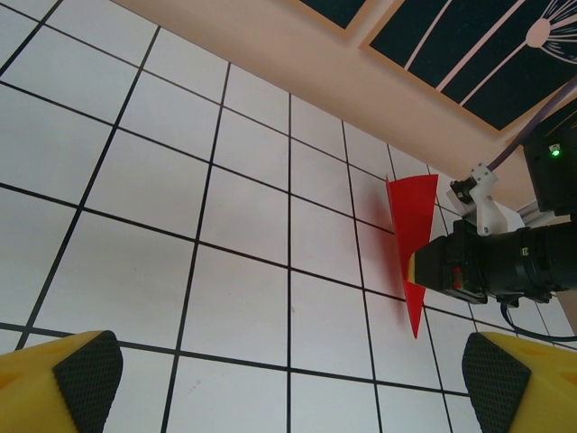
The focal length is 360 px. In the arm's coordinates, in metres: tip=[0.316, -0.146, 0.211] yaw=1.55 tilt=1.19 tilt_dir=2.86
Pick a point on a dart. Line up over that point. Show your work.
Dart: pixel (410, 225)
Going straight down, the gripper lands at: (125, 430)
Error right in the image: about 0.271 m
Error up in the image: about 0.235 m
Image right, in the arm's axes = (cos(yaw), sin(yaw)) = (cos(1.55), sin(1.55)) = (0.021, 1.000)
Image up, in the arm's axes = (-sin(yaw), cos(yaw)) = (-1.000, 0.021)
Move = error right * image right + error up * image up = 0.271 * (0.021, 1.000) + 0.235 * (-1.000, 0.021) = (-0.229, 0.276) m
Goal = tip + move = (0.316, -0.146) + (-0.229, 0.276) = (0.087, 0.130) m
Length of the move = sqrt((-0.229)^2 + 0.276^2) = 0.359 m
Lined up already (within 0.02 m)? 0.359 >= 0.02, so no
